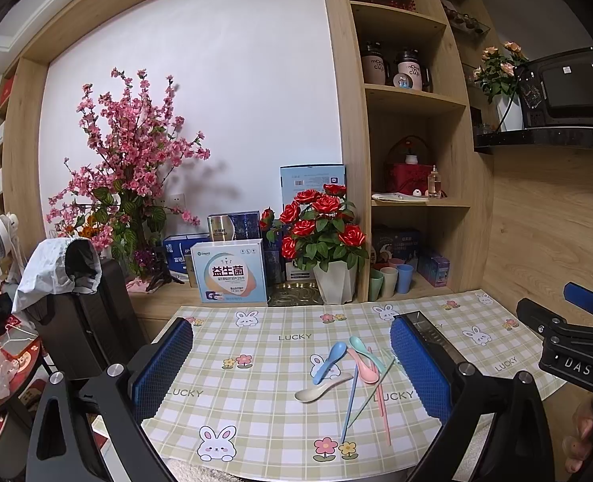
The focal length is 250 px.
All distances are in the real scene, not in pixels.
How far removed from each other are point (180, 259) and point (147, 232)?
0.27 metres

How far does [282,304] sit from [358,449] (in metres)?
0.63

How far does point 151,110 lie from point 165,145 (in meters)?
0.39

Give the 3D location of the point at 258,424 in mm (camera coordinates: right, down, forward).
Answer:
(-71, 354, 372)

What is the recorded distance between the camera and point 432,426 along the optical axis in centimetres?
31.3

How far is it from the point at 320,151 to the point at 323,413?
98.4 cm

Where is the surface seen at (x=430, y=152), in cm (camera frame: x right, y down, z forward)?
(61.8, -41.0, 95.5)

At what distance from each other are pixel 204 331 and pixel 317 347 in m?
0.35

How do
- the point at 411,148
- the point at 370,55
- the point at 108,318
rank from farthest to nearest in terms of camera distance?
the point at 411,148 → the point at 370,55 → the point at 108,318

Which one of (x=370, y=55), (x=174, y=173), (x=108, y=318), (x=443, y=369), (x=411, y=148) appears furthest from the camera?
(x=174, y=173)

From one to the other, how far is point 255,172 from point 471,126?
926 millimetres

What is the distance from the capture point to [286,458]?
0.30 m

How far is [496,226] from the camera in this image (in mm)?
709

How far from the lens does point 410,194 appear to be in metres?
0.91

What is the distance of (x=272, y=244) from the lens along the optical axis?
3.230ft

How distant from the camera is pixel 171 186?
109.6 centimetres

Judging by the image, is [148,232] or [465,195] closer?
[465,195]

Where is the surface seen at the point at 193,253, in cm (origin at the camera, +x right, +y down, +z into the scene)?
(-38.8, 4.5, 87.1)

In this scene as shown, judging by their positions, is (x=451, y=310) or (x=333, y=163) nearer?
(x=451, y=310)

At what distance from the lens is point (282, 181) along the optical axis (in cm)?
100.5

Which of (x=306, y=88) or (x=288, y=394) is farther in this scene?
(x=306, y=88)

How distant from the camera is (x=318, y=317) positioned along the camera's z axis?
0.76 meters

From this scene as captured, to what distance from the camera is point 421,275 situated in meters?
1.04
